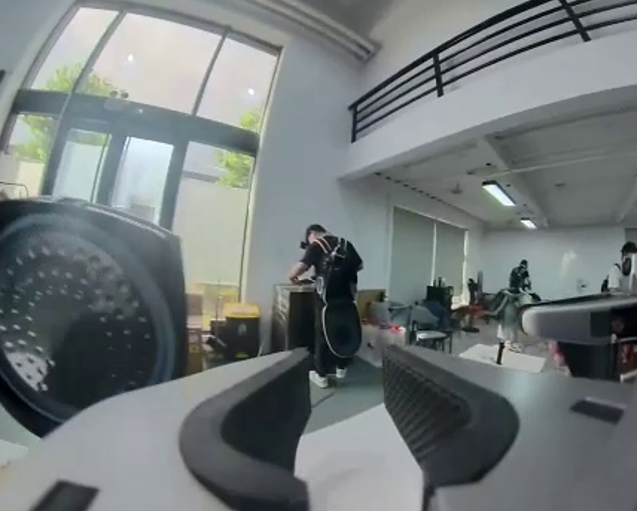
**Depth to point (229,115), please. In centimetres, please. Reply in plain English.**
The estimated depth of point (229,115) from the camera is 260.3 centimetres.

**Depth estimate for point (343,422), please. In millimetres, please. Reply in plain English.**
The z-distance from the camera to point (343,422) is 549 millimetres.

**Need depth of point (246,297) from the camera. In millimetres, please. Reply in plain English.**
Relative to the camera, point (246,297) sits at a depth of 2623 millimetres.

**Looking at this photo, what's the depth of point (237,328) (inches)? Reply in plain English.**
Relative to the camera, point (237,328) sits at a depth of 88.3 inches.

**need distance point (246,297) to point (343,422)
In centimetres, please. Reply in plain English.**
Measured in 3D, the distance from point (246,297) to point (343,422) is 226.4 centimetres.

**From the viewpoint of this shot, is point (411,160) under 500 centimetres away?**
Yep

